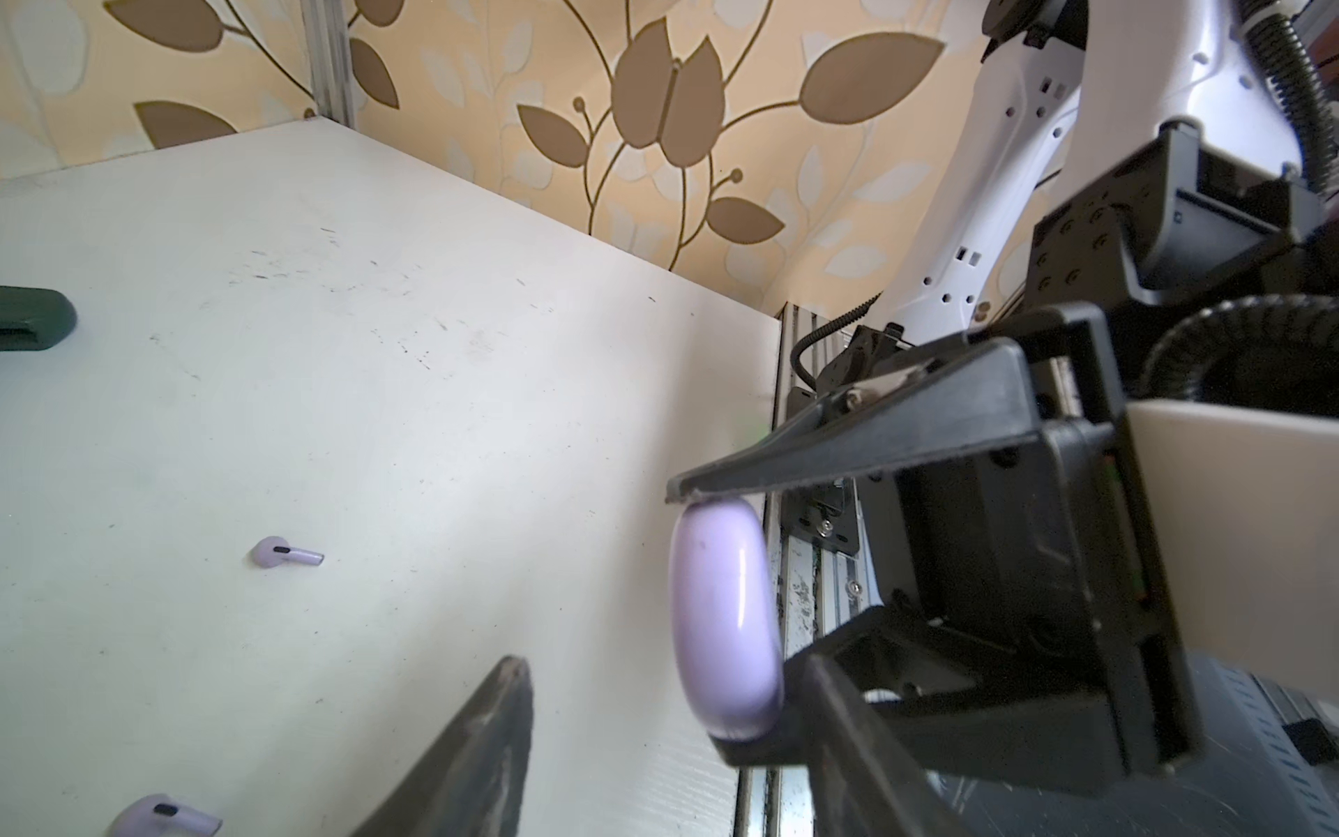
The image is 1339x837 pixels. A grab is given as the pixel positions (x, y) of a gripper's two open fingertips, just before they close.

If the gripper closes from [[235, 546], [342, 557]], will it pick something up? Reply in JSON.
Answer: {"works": false, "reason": "slips"}

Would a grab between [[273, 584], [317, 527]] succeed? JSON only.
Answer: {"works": true}

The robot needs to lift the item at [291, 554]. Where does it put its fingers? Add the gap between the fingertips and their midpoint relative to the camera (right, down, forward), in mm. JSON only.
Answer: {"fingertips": [[271, 581], [310, 526]], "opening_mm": 34, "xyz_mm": [-218, 73, 270]}

